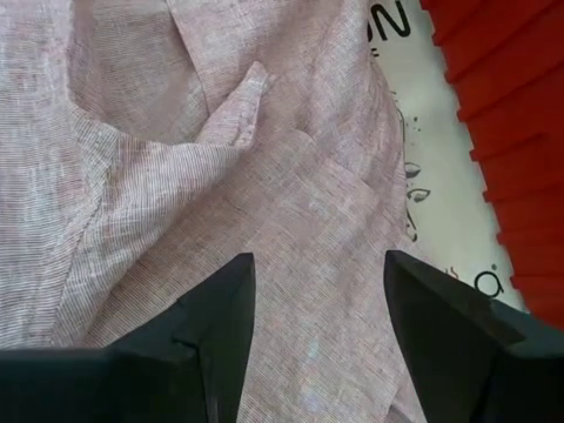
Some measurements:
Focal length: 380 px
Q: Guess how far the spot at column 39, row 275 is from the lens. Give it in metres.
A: 0.139 metres
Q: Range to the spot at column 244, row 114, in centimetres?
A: 19.7 centimetres
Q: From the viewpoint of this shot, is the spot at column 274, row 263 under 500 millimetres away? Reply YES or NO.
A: YES
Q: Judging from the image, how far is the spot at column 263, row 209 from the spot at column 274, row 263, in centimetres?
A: 3.5 centimetres
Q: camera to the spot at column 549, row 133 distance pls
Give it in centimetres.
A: 22.7 centimetres
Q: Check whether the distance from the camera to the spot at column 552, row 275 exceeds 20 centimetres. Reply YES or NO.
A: YES
